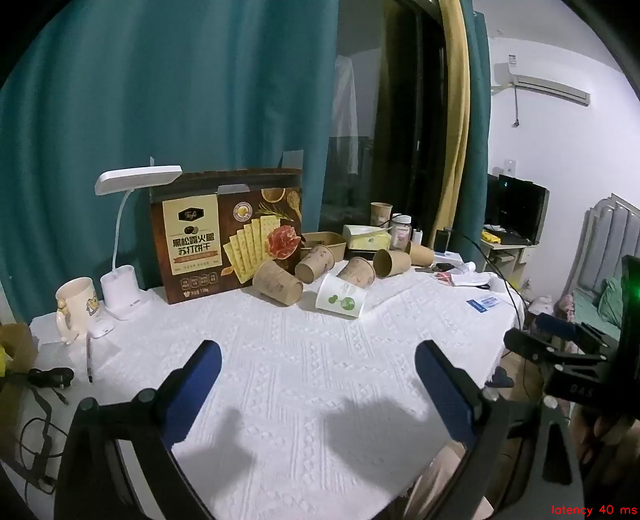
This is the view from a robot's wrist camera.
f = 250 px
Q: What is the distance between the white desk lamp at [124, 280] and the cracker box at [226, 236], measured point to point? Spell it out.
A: twenty-five centimetres
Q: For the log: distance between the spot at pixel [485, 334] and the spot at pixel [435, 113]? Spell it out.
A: one hundred nineteen centimetres
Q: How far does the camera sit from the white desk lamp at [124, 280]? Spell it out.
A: forty centimetres
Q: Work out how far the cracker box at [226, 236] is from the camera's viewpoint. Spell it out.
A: forty-eight centimetres
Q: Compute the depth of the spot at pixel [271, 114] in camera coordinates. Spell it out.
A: fifty-three centimetres
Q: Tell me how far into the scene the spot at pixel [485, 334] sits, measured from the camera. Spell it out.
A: forty-one centimetres
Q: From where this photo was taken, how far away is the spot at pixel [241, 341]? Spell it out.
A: thirty-nine centimetres
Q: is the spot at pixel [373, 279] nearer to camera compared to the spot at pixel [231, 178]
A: no
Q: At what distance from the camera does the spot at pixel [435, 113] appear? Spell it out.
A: one hundred one centimetres
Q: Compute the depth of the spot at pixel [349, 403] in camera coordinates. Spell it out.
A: twenty-nine centimetres
